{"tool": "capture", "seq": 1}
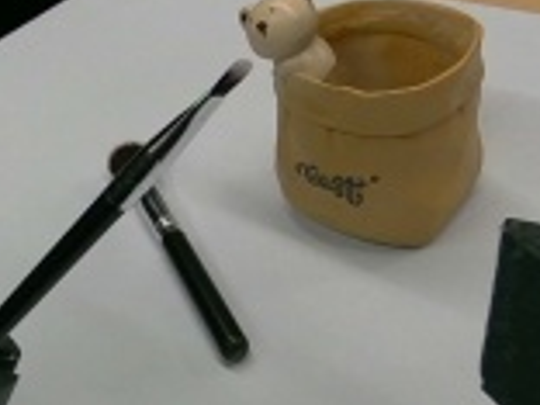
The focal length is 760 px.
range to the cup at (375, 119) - 276 mm
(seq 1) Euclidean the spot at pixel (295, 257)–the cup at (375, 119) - 76 mm
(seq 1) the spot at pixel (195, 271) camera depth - 312 mm
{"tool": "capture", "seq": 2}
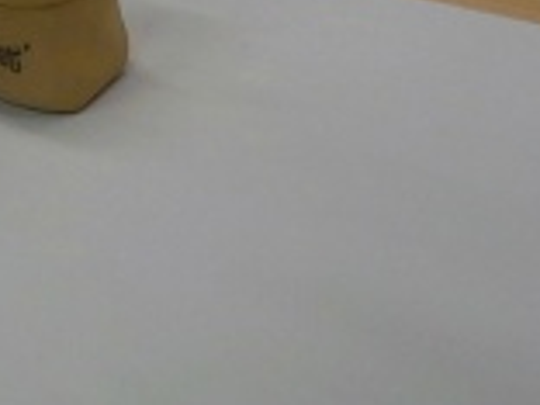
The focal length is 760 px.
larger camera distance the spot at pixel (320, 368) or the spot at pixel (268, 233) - The spot at pixel (268, 233)
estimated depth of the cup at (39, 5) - 321 mm
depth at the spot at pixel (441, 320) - 264 mm
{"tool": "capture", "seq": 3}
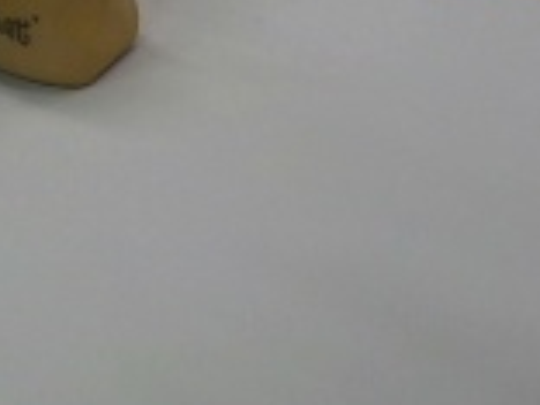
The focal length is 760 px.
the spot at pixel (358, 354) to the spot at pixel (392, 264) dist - 43 mm
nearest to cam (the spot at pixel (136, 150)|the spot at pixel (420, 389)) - The spot at pixel (420, 389)
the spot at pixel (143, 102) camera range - 347 mm
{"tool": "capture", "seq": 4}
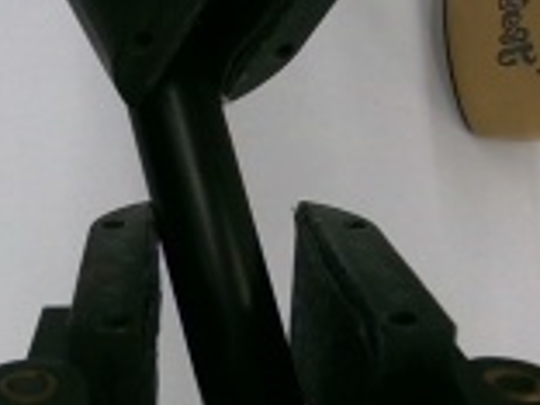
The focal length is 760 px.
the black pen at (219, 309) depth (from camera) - 86 mm
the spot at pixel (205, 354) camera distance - 86 mm
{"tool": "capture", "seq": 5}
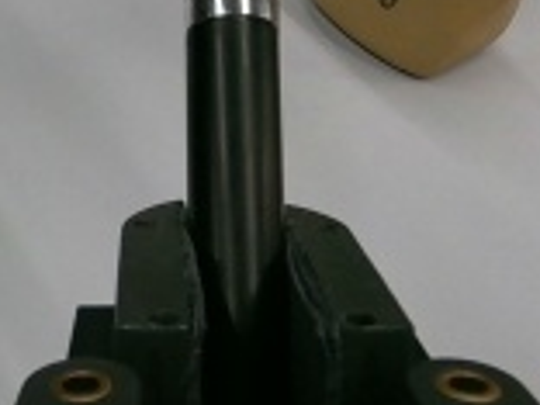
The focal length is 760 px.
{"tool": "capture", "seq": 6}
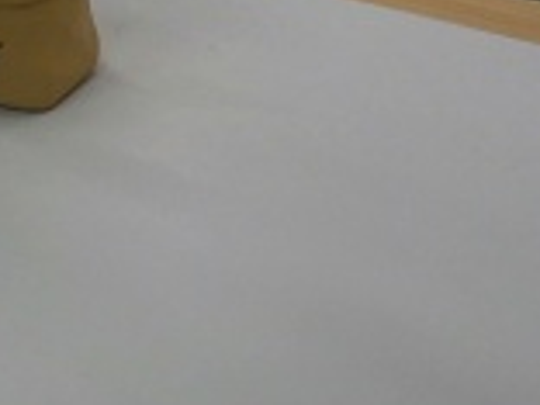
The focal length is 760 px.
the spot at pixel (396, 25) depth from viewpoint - 440 mm
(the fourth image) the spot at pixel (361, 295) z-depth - 79 mm
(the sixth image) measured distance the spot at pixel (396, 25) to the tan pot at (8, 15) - 218 mm
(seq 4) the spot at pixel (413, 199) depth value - 289 mm
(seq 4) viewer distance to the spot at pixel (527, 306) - 324 mm
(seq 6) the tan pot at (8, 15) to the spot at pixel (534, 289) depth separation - 45 mm
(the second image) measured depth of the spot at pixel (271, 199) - 312 mm
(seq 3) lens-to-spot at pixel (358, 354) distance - 244 mm
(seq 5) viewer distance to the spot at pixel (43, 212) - 225 mm
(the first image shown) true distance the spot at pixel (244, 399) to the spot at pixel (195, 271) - 62 mm
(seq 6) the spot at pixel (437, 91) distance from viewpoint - 388 mm
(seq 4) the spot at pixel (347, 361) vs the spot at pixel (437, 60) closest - The spot at pixel (347, 361)
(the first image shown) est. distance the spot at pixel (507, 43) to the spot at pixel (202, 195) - 186 mm
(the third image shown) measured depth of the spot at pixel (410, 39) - 385 mm
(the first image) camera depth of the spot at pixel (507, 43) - 422 mm
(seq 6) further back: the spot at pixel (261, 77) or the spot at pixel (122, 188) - The spot at pixel (261, 77)
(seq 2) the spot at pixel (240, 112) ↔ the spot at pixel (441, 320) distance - 145 mm
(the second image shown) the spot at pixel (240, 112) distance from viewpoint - 360 mm
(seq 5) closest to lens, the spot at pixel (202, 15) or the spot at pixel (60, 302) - The spot at pixel (202, 15)
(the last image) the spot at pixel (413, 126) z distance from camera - 365 mm
